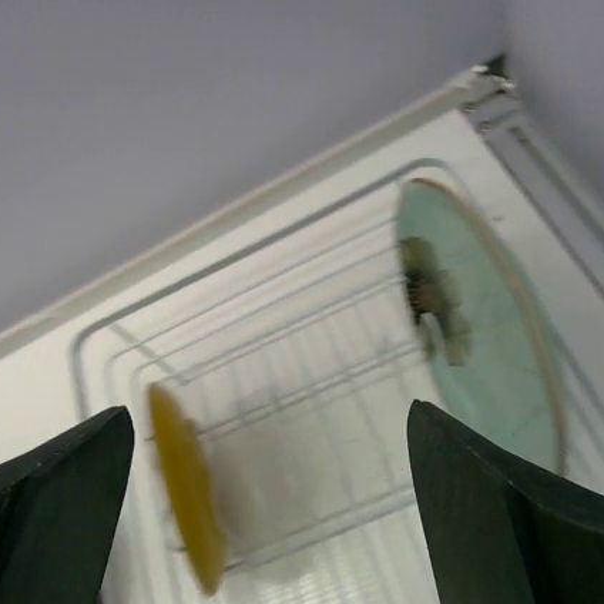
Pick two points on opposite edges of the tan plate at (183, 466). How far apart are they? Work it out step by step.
Actual span ≈ 13.6 cm
Edge pixels: (161, 388), (217, 588)
Span in the image = √((217 − 161)² + (588 − 388)²) = 208 px
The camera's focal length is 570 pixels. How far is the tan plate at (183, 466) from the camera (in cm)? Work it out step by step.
Depth = focal length × actual span ÷ span in the image = 570 × 13.6 ÷ 208 = 37.3 cm
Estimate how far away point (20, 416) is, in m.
0.570
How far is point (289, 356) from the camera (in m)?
0.493
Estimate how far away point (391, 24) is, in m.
0.485
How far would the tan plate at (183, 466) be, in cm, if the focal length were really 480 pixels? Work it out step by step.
Depth = focal length × actual span ÷ span in the image = 480 × 13.6 ÷ 208 = 31.4 cm
